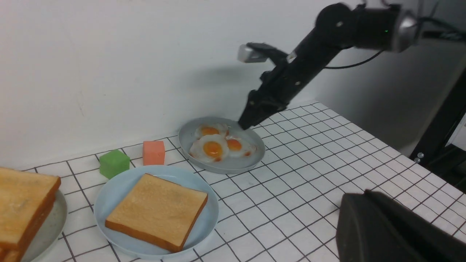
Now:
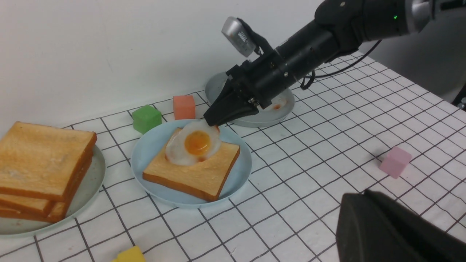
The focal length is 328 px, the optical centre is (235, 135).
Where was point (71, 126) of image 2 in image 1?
[35, 168]
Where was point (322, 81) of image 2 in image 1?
[290, 132]
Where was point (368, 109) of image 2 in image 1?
[332, 160]
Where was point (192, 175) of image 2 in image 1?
[157, 224]
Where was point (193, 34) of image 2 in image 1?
[167, 82]
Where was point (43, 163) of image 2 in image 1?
[1, 208]
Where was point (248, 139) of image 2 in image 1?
[216, 186]
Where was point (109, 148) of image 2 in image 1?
[72, 193]
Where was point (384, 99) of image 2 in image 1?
[347, 152]
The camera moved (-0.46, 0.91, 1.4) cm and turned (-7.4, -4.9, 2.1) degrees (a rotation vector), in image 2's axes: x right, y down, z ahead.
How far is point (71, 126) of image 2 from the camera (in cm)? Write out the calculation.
Same point in image 1: (35, 168)
Lens distortion: small
Without the rotation = (35, 168) rotated by (7.4, 4.9, -2.1) degrees = (73, 131)
Disparity in y = 131 - 126 = 5 px, too small to triangulate
Depth ≈ 56.9 cm
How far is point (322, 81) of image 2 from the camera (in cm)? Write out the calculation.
Same point in image 1: (290, 132)
Lens distortion: small
Without the rotation = (290, 132) rotated by (7.4, 4.9, -2.1) degrees = (319, 86)
Disparity in y = 86 - 81 = 5 px, too small to triangulate
Depth ≈ 82.0 cm
